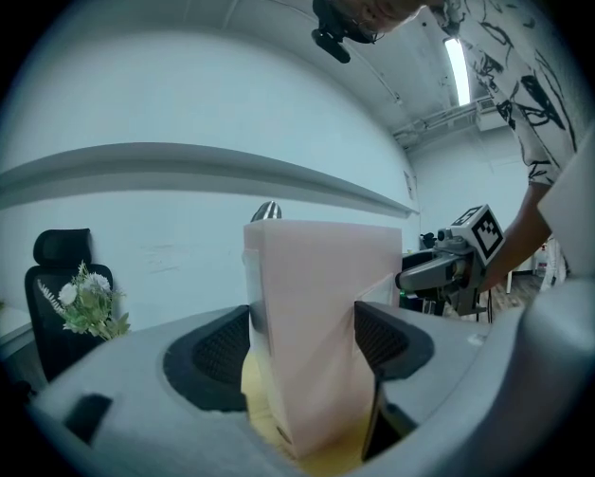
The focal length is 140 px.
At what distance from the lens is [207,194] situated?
61.8 cm

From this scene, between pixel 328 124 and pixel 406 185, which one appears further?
pixel 406 185

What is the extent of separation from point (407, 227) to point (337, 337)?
2.922 m

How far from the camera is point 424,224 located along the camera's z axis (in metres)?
2.475

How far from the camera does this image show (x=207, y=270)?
0.595 meters

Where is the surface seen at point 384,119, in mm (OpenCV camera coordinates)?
(1488, -2061, 1795)

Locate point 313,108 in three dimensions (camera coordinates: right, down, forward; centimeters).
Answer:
(12.0, -102.1, 88.8)

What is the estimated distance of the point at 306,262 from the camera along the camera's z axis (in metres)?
0.079

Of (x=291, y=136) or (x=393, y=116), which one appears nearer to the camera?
(x=291, y=136)

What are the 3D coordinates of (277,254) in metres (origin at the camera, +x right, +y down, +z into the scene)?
(-0.010, 0.008, 0.071)

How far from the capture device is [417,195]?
251.2cm

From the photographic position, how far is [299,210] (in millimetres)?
913

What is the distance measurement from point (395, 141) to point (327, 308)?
3392 mm

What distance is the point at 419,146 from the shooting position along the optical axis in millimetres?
2279

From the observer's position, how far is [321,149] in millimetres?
876

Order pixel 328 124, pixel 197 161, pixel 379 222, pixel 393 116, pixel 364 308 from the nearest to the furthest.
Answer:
pixel 364 308 < pixel 197 161 < pixel 328 124 < pixel 379 222 < pixel 393 116

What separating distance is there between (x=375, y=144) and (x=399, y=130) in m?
1.380

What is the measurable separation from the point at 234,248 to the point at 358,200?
3.928ft

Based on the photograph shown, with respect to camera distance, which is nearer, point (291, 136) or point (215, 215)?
point (215, 215)

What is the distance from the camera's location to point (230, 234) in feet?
2.201

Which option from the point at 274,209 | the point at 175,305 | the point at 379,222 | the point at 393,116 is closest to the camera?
the point at 274,209

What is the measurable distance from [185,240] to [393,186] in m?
2.165

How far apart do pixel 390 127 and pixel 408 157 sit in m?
1.037
